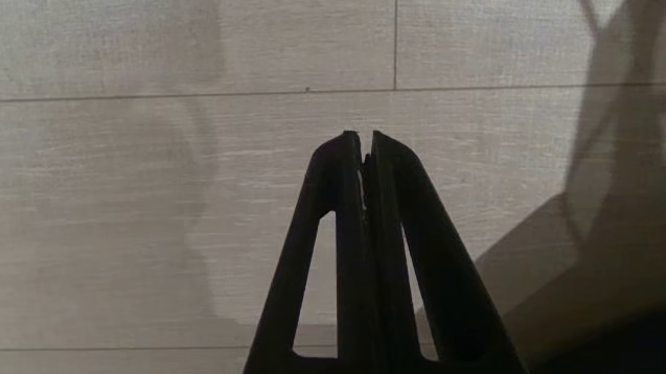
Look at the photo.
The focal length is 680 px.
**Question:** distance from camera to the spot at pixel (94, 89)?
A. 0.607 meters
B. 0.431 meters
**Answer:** B.

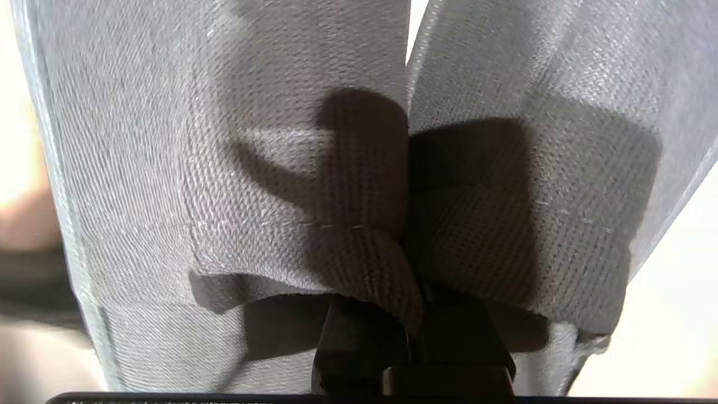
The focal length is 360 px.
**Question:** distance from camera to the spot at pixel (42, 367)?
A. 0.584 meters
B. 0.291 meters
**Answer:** A.

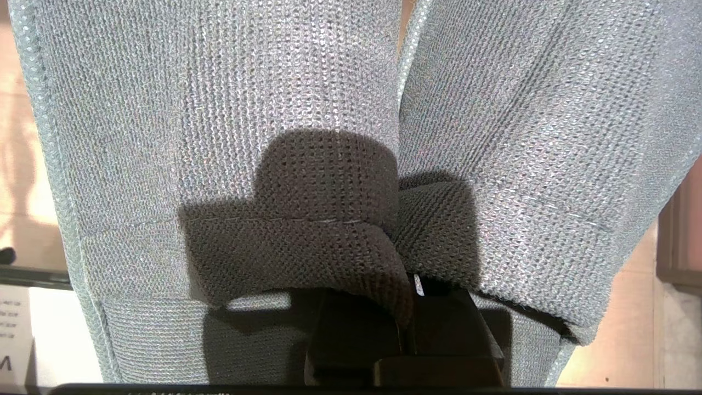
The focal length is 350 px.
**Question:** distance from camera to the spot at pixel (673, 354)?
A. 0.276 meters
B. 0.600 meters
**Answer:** B.

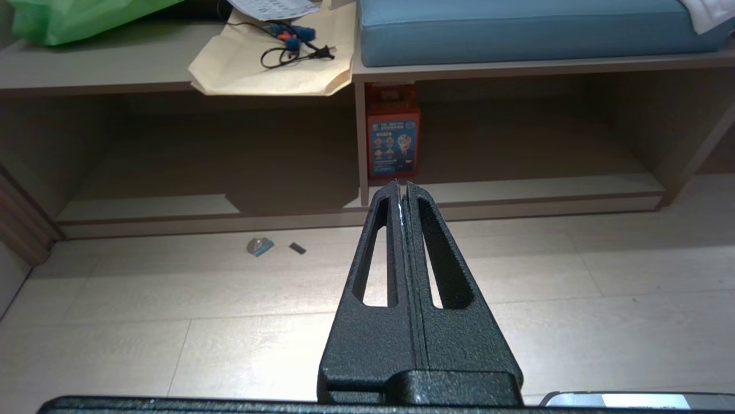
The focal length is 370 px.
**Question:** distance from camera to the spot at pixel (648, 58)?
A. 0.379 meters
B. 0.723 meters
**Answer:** B.

